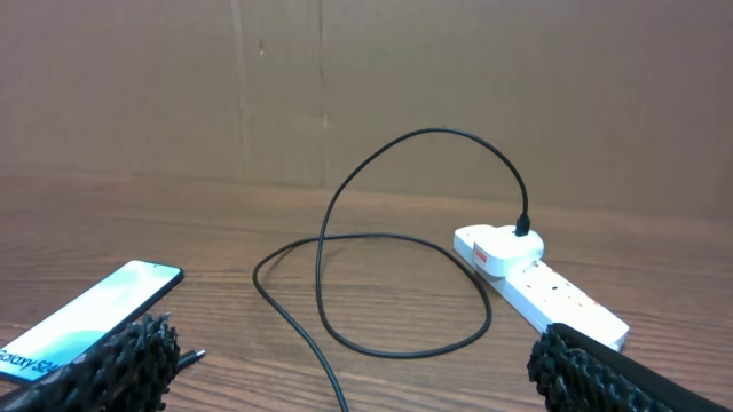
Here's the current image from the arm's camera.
Lateral offset, tool tip to the phone (centimeters)? Reply in plain English.
It comes to 24.8 centimeters to the left.

what's the forward distance to the phone from the fingertips along the approach axis
Give it in centimeters. Reply in plain English.
About 22.4 centimeters.

